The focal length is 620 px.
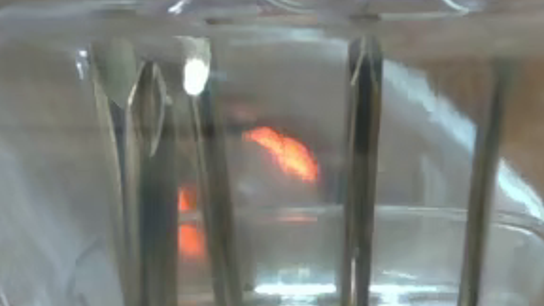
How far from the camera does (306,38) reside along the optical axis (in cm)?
27.6

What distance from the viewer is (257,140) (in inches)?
10.97

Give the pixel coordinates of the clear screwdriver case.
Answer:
[327,204]

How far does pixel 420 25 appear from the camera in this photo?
27.5 centimetres

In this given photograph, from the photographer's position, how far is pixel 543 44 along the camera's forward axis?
26.8cm

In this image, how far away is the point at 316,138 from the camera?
0.279m

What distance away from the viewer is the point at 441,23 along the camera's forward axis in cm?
27.4

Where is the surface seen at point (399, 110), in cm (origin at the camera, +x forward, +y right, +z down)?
(27.5, 5.8, -1.9)

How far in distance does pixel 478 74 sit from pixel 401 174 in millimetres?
57

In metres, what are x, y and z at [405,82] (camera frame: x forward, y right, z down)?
(0.273, 0.061, -0.032)

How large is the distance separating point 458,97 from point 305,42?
0.073 m

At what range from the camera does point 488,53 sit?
269mm

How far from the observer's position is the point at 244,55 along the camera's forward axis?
0.910 feet
